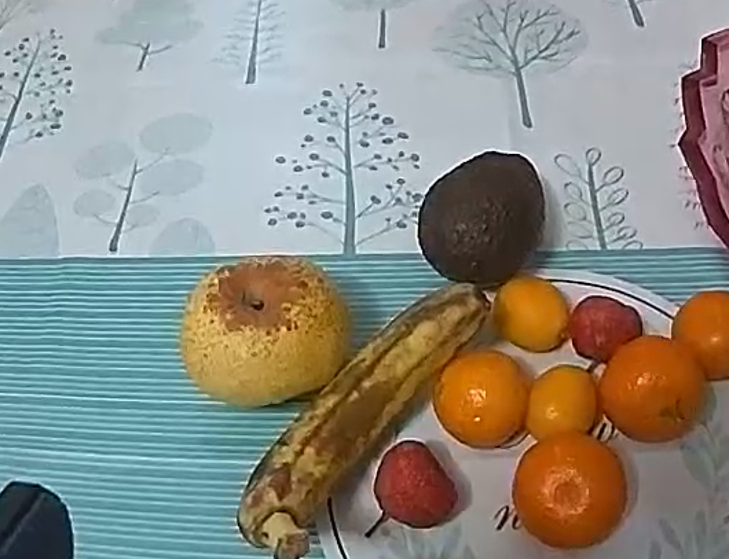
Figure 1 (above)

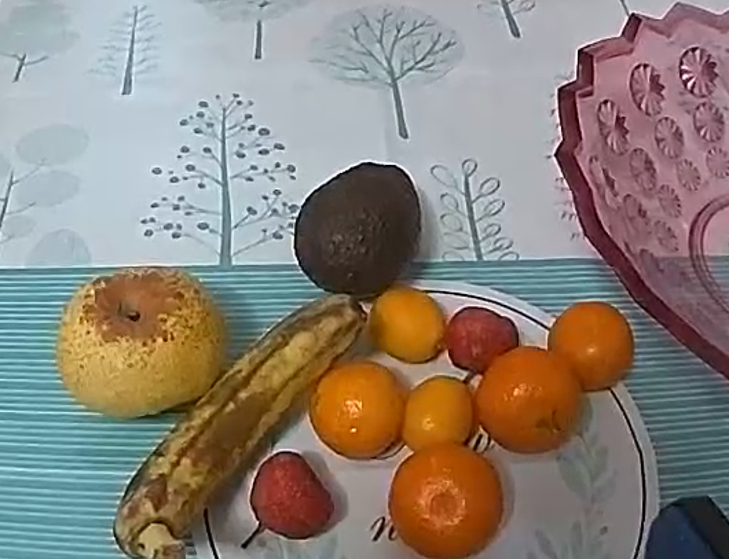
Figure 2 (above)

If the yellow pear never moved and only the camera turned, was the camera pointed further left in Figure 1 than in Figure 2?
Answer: Yes
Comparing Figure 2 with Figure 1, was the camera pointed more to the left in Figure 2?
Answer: No
